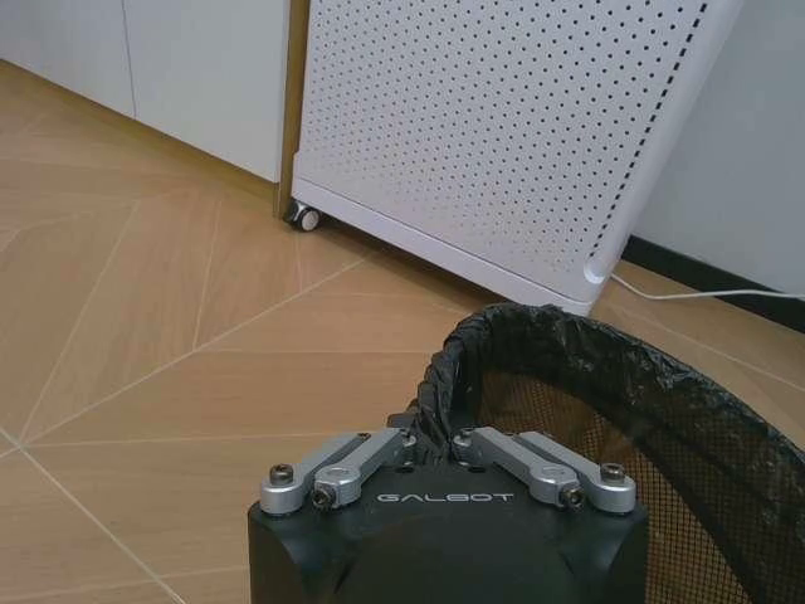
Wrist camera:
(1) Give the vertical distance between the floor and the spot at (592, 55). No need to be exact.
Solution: around 398 mm
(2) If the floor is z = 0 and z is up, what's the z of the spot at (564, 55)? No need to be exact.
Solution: around 391 mm
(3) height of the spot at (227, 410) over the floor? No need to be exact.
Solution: around 0 mm
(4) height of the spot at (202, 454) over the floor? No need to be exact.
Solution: around 0 mm
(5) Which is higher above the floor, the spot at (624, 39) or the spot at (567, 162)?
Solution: the spot at (624, 39)
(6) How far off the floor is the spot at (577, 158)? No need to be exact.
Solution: around 284 mm
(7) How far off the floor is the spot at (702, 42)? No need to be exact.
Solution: around 435 mm
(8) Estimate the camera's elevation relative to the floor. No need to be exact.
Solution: around 438 mm
